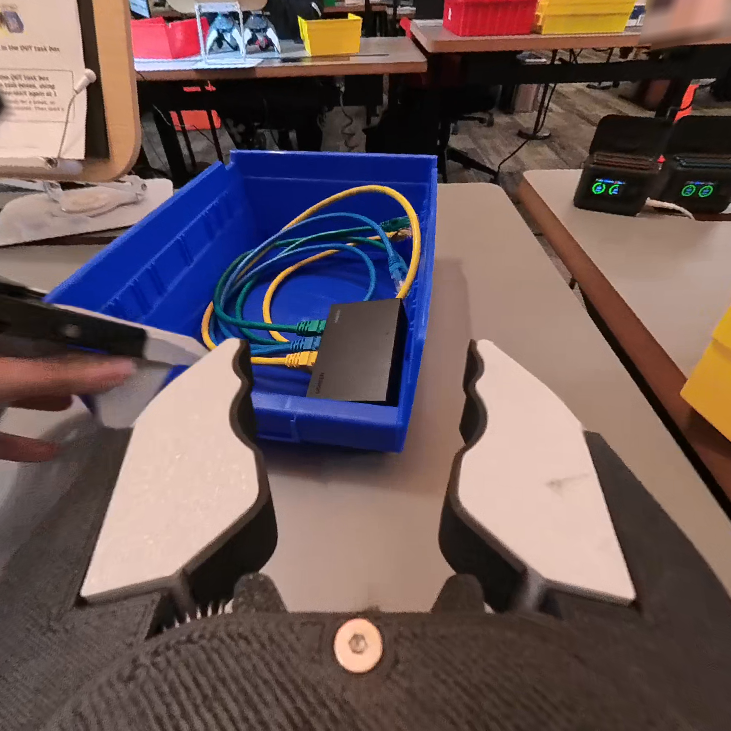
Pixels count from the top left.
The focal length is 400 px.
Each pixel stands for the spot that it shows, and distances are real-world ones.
Question: How far is the point at column 484, row 67 to the point at column 401, row 299?
Answer: 1626 millimetres.

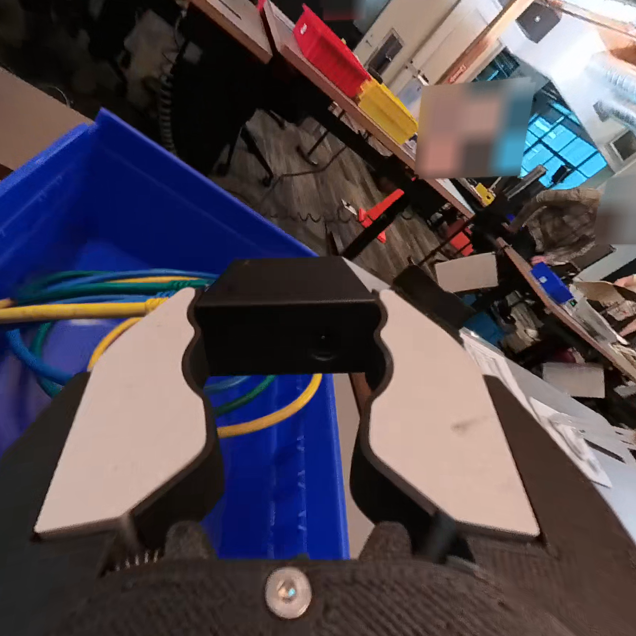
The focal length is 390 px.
Question: How far is the point at column 339, row 545 to the point at column 412, row 382?
Answer: 141 millimetres.

